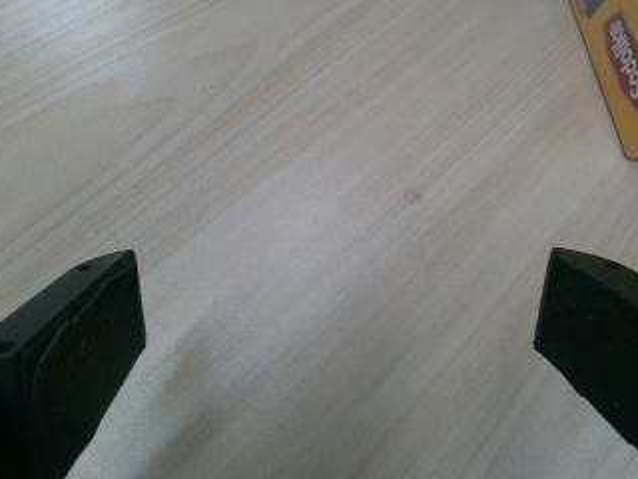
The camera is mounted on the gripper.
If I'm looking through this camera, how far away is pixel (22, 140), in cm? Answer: about 14.3 cm
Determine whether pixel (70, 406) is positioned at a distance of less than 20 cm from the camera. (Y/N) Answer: Y
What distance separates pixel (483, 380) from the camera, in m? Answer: about 0.128 m
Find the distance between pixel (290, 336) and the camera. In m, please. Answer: about 0.128 m
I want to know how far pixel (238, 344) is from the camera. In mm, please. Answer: about 125 mm
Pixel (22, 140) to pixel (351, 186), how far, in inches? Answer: about 4.5 in
